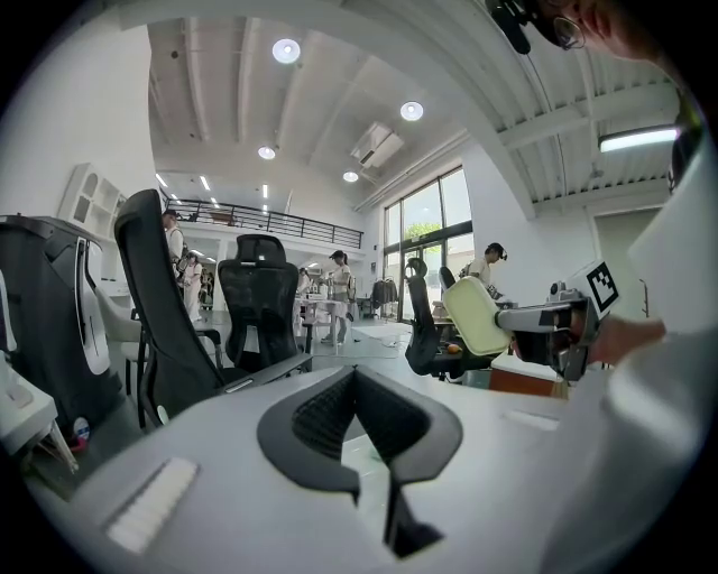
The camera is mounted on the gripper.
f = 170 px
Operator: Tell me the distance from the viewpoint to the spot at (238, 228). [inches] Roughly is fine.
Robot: Roughly 173 in
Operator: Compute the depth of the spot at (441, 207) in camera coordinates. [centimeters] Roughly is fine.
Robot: Roughly 429 cm
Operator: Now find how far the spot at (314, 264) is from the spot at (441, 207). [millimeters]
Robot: Roughly 4515 mm
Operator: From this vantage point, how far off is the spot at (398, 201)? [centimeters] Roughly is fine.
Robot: Roughly 575 cm
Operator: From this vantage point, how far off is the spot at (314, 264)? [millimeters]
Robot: Roughly 5983 mm
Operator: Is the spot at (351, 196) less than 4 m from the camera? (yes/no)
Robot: No
